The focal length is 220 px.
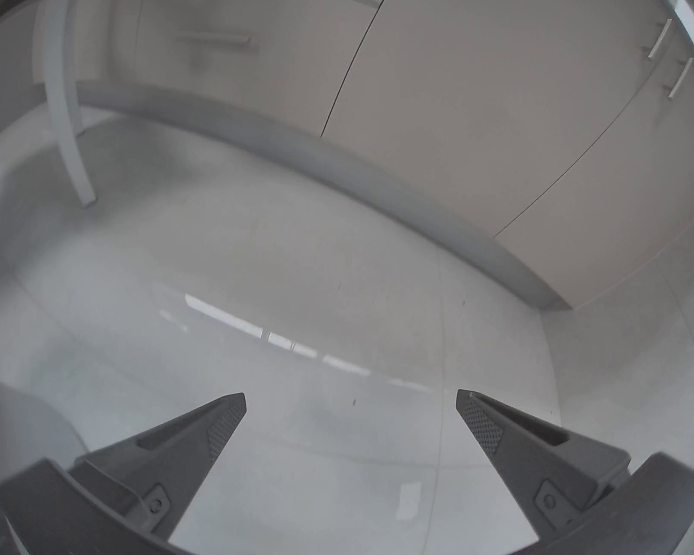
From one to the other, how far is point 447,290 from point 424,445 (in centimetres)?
29.0

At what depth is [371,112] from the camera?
29.0 centimetres

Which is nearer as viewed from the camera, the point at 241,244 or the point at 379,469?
the point at 379,469

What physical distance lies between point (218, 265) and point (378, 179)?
0.333m

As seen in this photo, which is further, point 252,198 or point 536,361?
point 536,361

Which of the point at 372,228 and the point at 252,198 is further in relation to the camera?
the point at 372,228

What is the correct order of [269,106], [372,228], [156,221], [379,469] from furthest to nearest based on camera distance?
[372,228] > [269,106] > [156,221] > [379,469]

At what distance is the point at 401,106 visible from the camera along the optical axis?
274 mm

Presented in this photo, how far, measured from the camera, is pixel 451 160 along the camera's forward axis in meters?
0.316

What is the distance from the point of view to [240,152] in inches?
16.37

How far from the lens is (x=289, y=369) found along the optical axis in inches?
9.03

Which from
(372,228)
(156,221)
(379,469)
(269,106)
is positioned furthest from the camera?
(372,228)

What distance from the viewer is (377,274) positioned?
1.208ft

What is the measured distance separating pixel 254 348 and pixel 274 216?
0.214 metres

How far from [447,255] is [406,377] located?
33.2cm

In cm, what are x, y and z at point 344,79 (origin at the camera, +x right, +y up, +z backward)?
(-0.3, 29.1, -26.1)

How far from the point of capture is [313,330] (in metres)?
0.267

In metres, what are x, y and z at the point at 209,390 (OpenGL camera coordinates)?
(-0.137, -0.112, -0.183)

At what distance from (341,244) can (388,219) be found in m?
0.166

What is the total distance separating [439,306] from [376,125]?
0.327m

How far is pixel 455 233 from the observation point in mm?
479

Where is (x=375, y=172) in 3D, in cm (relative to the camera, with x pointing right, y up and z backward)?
(5.6, 20.7, -41.2)

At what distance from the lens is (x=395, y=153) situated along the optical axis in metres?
0.332
